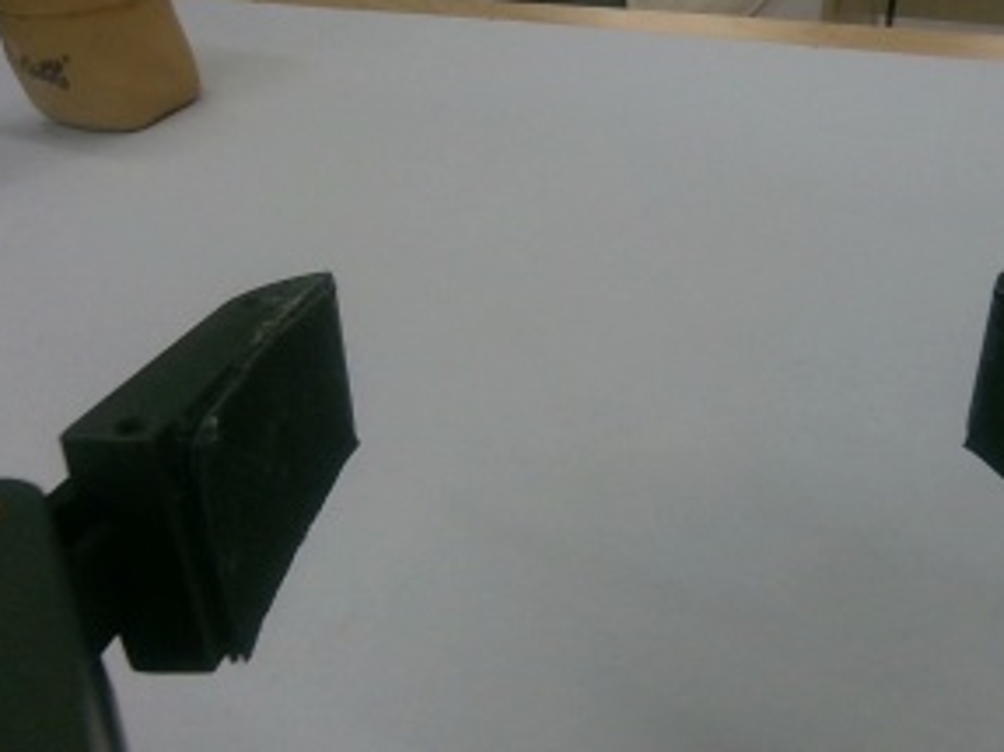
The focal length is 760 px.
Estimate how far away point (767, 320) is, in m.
0.231
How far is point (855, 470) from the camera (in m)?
0.184
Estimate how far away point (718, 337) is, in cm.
22.7
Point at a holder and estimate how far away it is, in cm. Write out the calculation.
Location: (96, 33)
Endpoints: (12, 62), (168, 0)
Size in pixels = sqrt((168 - 12)**2 + (62 - 0)**2) = 168 px
True size ~ 7.8 cm
Distance from the camera = focal length * true size / size in pixels = 760 * 7.8 / 168 = 35.3 cm
